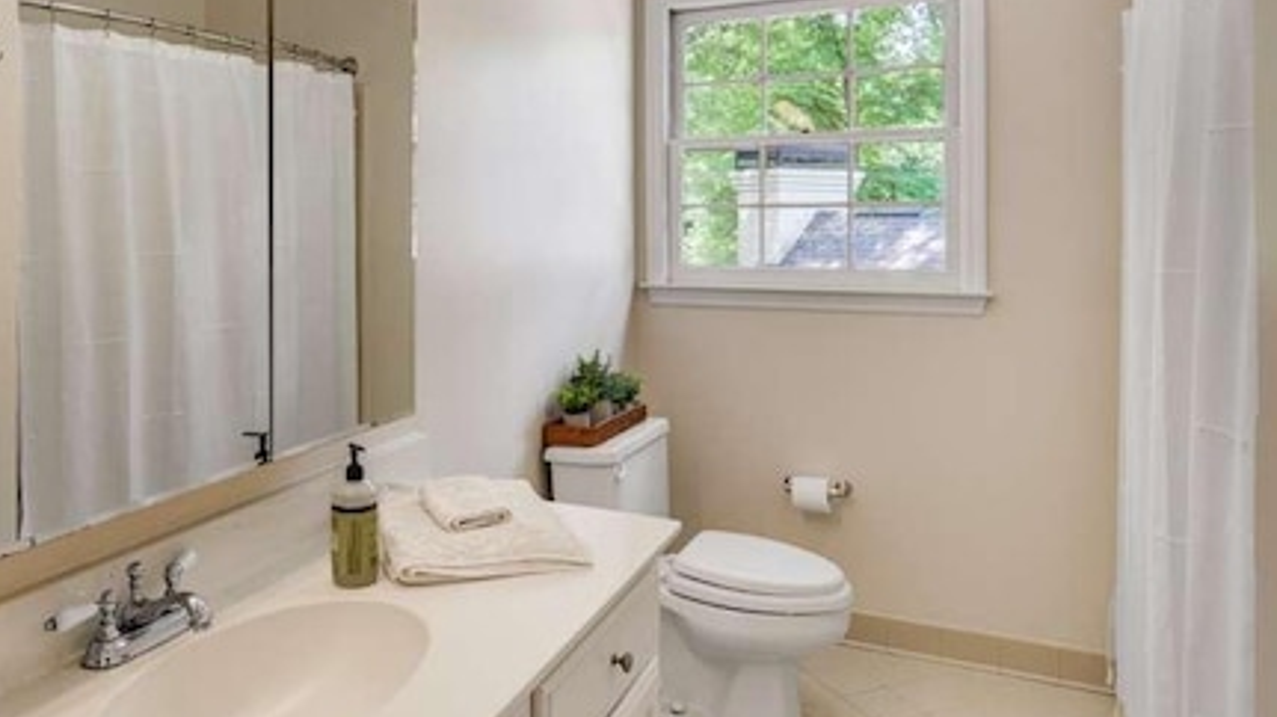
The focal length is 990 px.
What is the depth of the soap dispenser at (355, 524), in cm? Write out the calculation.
Edges: (350, 442), (356, 589)
True size ≈ 22.1 cm
Apparent size = √((356 − 350)² + (589 − 442)²) = 147 px
Distance from the camera = focal length × true size / apparent size = 990 × 22.1 / 147 = 148.8 cm
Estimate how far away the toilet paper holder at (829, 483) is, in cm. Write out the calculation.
Edges: (782, 484), (853, 489)
True size ≈ 22.1 cm
Apparent size = √((853 − 782)² + (489 − 484)²) = 71 px
Distance from the camera = focal length × true size / apparent size = 990 × 22.1 / 71 = 308.2 cm
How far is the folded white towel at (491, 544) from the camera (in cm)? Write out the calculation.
Edges: (383, 571), (589, 551)
True size ≈ 32.1 cm
Apparent size = √((589 − 383)² + (571 − 551)²) = 207 px
Distance from the camera = focal length × true size / apparent size = 990 × 32.1 / 207 = 153.5 cm
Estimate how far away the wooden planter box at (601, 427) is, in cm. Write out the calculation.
Edges: (540, 437), (646, 418)
True size ≈ 28.5 cm
Apparent size = √((646 − 540)² + (437 − 418)²) = 108 px
Distance from the camera = focal length × true size / apparent size = 990 × 28.5 / 108 = 261.2 cm
